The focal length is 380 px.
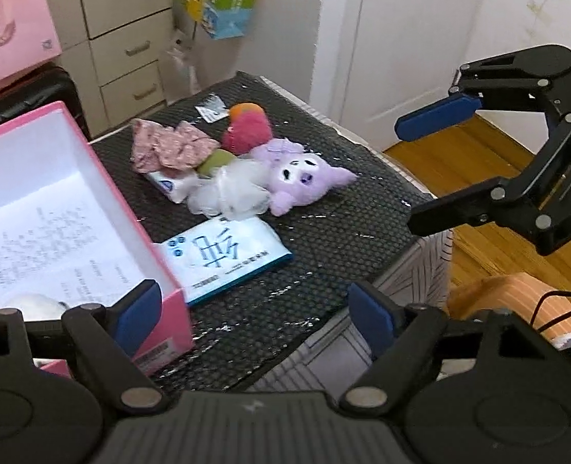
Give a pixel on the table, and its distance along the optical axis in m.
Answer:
(328, 233), 0.420 m

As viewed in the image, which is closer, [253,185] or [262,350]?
[262,350]

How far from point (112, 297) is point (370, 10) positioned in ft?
3.078

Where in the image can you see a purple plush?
(300, 183)

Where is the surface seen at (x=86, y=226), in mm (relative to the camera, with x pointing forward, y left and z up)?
(387, 219, 3)

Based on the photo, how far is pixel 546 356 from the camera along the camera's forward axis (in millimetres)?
72

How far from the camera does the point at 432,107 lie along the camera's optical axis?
0.221 metres

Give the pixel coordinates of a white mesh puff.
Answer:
(233, 187)

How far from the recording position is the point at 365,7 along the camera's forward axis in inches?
34.28

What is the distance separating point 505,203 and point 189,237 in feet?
0.990

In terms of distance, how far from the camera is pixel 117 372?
70 millimetres

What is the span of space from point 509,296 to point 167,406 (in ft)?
2.466

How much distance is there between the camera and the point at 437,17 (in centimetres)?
110.7

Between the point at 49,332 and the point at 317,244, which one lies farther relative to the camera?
the point at 317,244

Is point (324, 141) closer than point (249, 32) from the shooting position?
Yes

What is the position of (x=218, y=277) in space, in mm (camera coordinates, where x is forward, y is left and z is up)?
(360, 63, -43)

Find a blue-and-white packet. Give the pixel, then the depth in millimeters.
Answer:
(225, 257), 376 millimeters

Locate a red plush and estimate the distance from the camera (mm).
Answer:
(246, 129), 451 mm

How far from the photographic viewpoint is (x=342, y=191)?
1.518 feet

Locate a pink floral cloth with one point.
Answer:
[170, 147]

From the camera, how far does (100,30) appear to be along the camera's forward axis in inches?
39.36

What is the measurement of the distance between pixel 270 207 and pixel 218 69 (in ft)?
3.225

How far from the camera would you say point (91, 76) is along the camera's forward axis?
1.085 m
